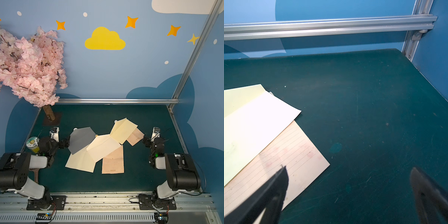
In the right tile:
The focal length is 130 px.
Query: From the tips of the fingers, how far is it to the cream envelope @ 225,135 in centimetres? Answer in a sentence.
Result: The fingertips are 23.2 centimetres from the cream envelope @ 225,135.
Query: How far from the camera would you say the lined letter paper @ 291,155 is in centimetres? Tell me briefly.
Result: About 19.0 centimetres from the camera.
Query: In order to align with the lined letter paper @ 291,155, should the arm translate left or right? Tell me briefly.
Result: Looks like left.
